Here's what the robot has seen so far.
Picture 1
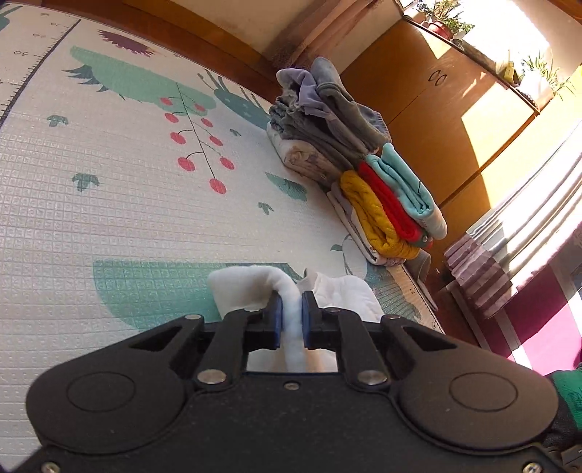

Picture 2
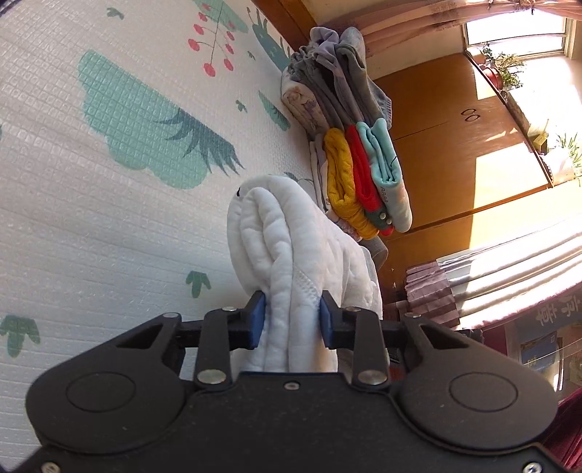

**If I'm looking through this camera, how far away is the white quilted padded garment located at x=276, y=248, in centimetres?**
around 14.2 centimeters

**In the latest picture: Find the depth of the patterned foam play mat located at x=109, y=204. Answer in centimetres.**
around 15.1 centimeters

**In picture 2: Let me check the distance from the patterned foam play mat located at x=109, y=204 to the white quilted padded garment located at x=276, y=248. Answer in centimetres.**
around 11.8 centimeters

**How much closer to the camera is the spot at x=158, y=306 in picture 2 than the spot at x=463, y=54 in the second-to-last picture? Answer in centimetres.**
90.3 centimeters

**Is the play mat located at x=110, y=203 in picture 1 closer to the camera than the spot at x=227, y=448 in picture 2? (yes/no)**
no

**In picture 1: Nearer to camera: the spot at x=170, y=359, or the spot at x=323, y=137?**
the spot at x=170, y=359

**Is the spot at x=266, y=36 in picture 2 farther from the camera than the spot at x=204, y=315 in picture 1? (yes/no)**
yes

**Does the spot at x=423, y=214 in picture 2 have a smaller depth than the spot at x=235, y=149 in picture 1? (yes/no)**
no

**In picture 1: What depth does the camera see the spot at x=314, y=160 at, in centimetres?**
around 53.6 centimeters

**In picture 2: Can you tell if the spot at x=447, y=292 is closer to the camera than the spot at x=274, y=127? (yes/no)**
no

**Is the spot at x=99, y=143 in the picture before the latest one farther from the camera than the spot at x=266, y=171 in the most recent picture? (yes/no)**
no

